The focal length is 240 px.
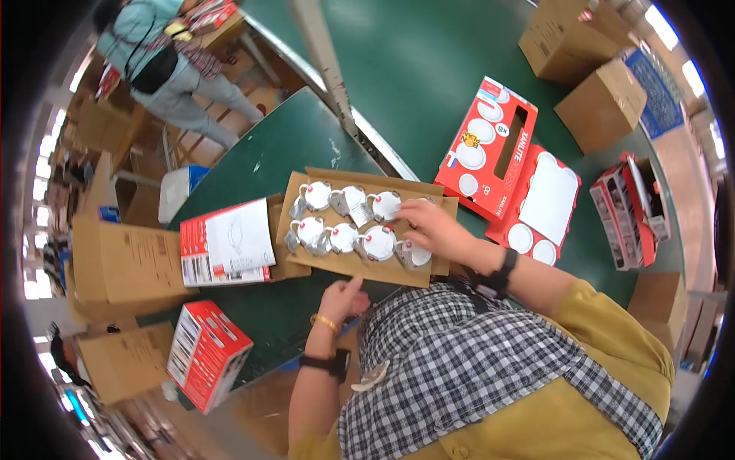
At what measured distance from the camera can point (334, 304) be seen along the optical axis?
1.326 feet

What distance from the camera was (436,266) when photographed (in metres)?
0.48

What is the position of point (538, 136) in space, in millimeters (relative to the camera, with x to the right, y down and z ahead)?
(555, -322, 612)

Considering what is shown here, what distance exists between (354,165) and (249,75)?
5.570 ft

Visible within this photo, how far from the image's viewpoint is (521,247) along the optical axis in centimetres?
48.2

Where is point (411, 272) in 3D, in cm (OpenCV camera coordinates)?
(7.5, 8.7, 48.0)

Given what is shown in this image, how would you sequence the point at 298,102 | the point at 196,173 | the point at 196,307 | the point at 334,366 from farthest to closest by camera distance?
the point at 196,173, the point at 298,102, the point at 196,307, the point at 334,366

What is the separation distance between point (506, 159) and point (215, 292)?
85.6 centimetres

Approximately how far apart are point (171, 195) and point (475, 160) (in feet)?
4.02

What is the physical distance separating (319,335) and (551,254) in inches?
21.85

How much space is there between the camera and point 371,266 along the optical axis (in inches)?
19.13

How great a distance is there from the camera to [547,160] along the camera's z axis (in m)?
0.49

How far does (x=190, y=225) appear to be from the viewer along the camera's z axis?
49.5cm

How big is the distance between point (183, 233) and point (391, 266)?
0.57 metres

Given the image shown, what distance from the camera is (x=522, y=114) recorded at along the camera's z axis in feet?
1.60

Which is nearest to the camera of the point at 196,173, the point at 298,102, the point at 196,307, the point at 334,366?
the point at 334,366

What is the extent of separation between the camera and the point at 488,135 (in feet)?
1.61

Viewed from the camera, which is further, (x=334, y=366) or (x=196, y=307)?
(x=196, y=307)

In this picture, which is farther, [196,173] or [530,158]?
[196,173]

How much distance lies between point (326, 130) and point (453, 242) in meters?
0.42

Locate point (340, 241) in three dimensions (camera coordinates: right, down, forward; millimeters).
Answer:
(-74, 23, 487)

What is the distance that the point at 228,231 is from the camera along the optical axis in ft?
1.56
